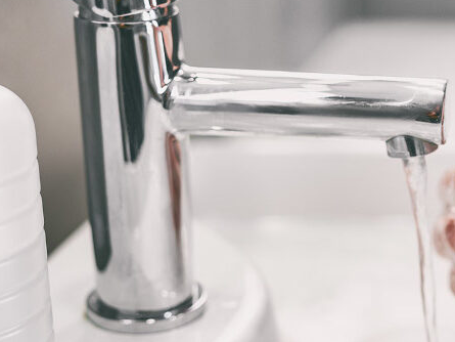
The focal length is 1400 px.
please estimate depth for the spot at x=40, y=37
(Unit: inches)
26.6

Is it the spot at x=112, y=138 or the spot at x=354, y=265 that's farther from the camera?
spot at x=354, y=265

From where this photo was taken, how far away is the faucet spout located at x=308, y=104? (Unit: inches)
21.9

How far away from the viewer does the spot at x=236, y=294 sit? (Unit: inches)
24.7

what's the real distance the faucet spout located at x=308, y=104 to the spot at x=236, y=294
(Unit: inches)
4.6

